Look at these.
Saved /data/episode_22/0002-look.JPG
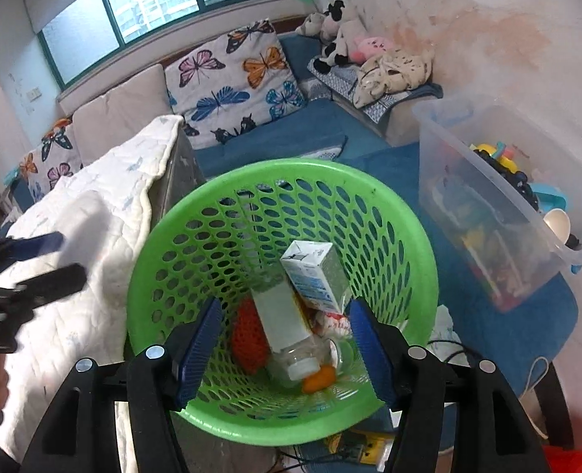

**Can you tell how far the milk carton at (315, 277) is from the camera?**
32.5 cm

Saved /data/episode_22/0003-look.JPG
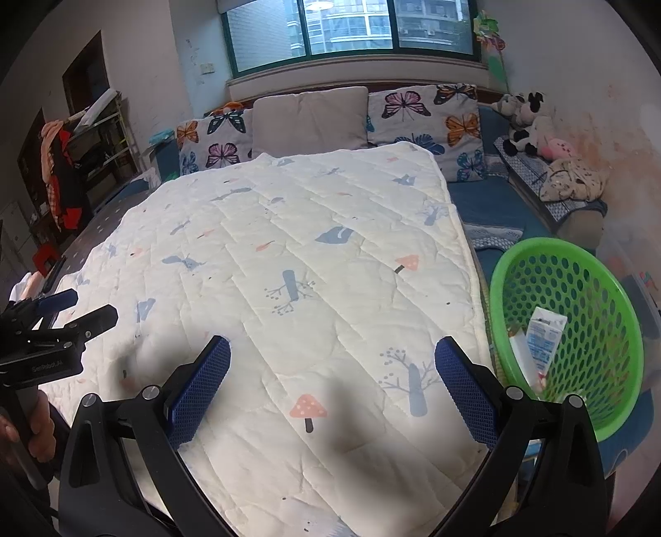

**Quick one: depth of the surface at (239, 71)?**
160.0 cm

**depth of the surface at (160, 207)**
50.8 cm

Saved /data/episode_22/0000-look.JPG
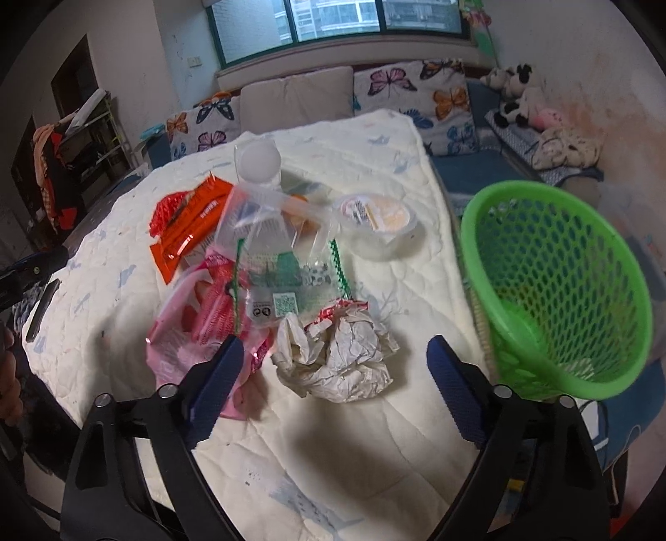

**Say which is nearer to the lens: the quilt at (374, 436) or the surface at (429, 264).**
The quilt at (374, 436)

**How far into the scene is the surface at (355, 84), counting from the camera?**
93.6 cm

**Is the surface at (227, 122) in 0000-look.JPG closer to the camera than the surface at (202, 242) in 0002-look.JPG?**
No

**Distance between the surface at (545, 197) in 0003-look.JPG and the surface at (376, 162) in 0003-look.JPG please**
71.3 cm

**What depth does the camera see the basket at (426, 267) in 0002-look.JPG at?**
17.6 cm

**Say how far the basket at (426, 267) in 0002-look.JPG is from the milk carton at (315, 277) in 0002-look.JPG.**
16.7 cm

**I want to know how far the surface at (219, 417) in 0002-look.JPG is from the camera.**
13.5 cm

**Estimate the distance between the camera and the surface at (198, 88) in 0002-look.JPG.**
93.1 cm

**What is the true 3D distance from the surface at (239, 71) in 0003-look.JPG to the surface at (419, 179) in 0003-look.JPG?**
214.3 cm

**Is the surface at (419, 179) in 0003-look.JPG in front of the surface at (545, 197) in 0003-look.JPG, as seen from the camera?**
Yes

